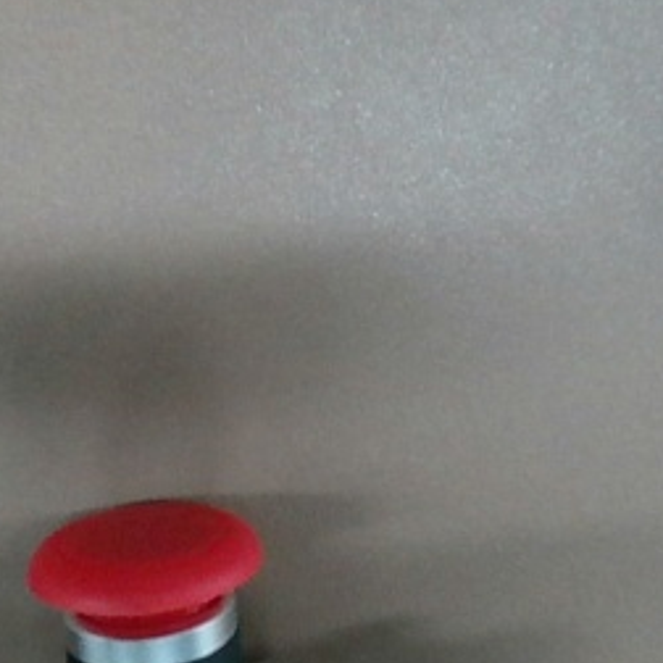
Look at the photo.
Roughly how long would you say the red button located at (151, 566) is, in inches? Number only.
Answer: 1.5
